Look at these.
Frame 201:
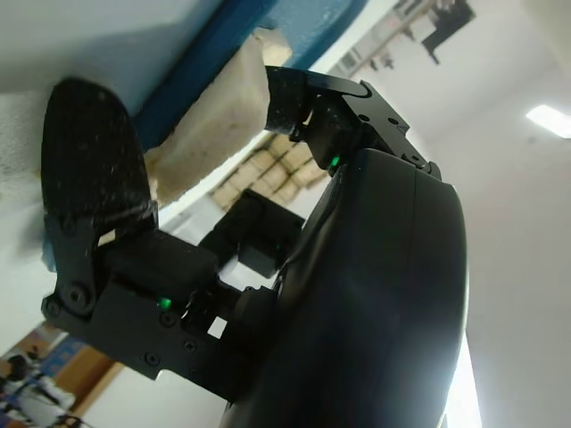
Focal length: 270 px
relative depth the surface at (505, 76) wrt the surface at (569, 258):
0.7 meters.
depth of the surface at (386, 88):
3.3 meters.
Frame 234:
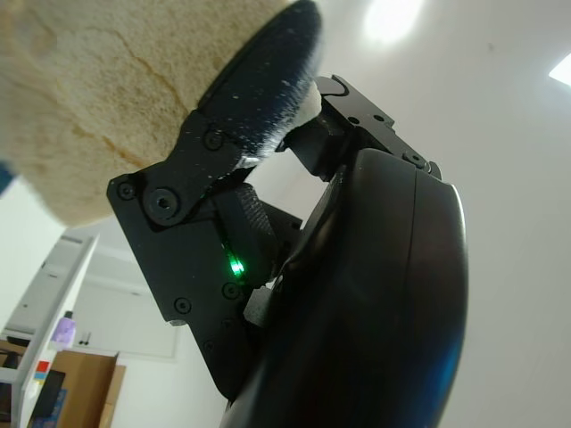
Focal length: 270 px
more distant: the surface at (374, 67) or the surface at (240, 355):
The surface at (374, 67).
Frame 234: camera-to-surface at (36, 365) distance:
1.0 meters.
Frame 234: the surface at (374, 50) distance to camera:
3.2 meters.
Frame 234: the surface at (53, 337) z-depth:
1.2 meters.
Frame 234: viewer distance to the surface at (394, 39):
3.1 meters.
